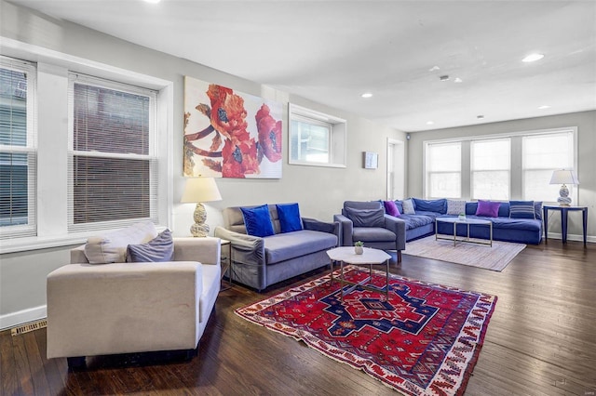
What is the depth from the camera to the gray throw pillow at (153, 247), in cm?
214.1
